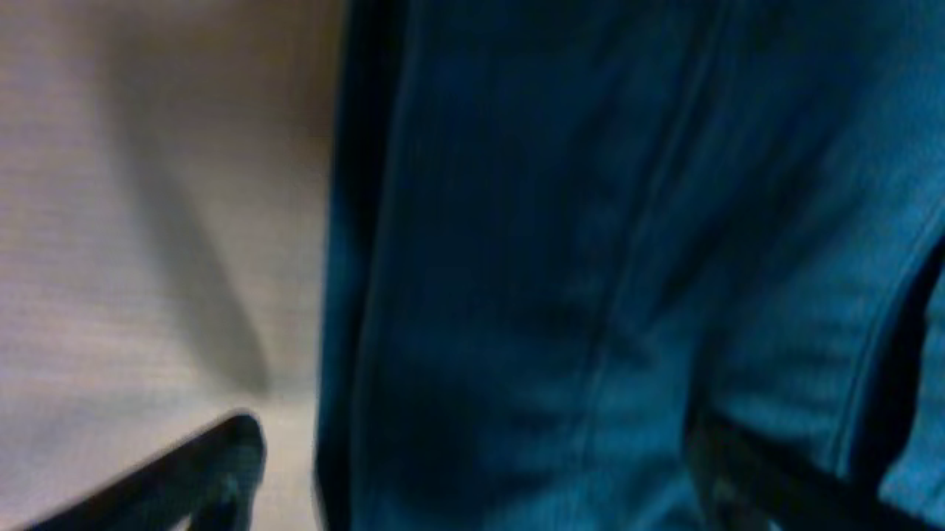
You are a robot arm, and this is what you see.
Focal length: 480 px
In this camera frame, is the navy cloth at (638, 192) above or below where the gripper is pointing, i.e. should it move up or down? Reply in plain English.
Up.
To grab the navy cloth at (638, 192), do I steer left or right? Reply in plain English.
That's right.
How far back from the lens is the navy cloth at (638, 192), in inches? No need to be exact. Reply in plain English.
Around 4 inches.
